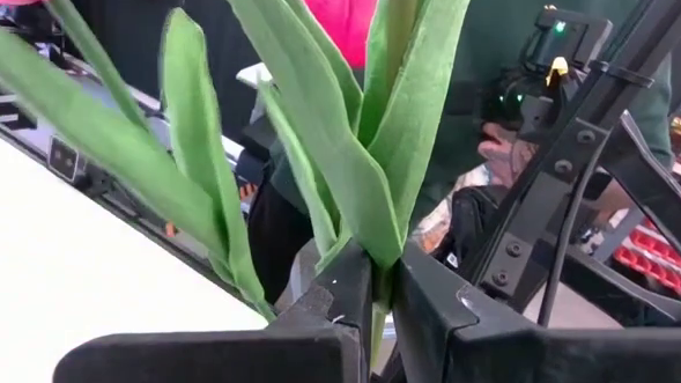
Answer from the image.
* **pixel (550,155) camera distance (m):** 0.217
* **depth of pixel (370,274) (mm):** 82
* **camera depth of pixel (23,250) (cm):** 34.8
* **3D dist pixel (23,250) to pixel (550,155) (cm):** 44.4
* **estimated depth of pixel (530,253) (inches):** 8.6
